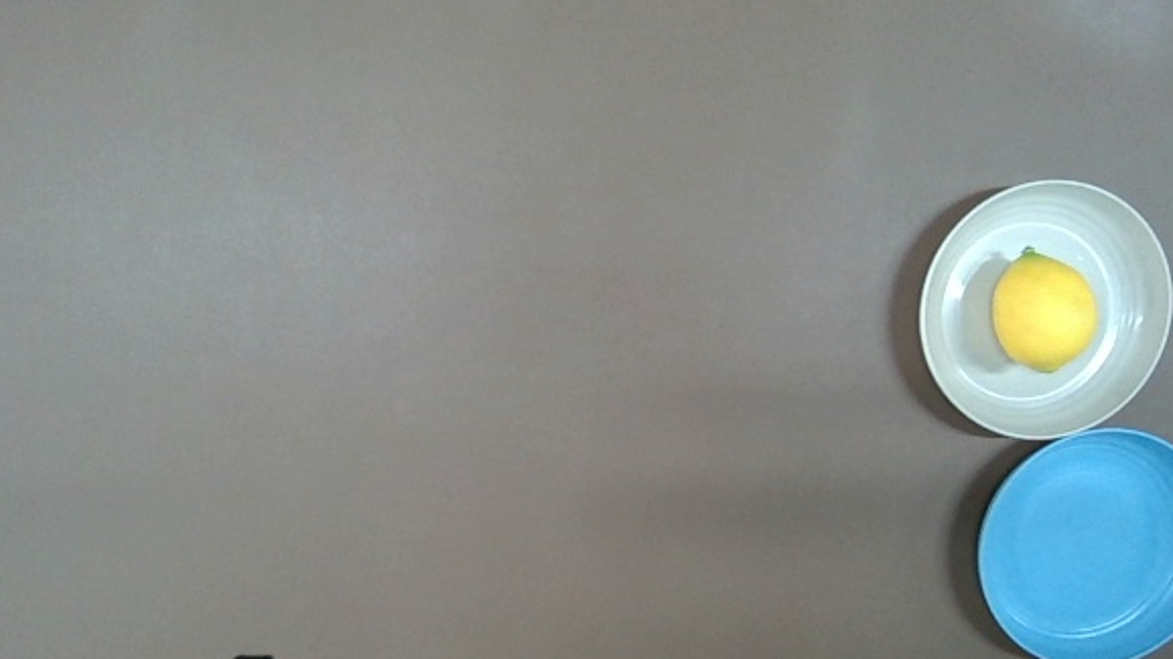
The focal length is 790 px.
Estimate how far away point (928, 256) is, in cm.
61.3
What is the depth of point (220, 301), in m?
0.596
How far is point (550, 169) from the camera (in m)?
0.594
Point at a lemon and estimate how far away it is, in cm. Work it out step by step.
Pixel: (1046, 305)
Opposite edges: (1019, 362), (1067, 266)
Size in the image = sqrt((1067 - 1019)^2 + (362 - 266)^2) = 107 px
Real size ≈ 7.4 cm
Distance = focal length * real size / size in the image = 790 * 7.4 / 107 = 54.6 cm
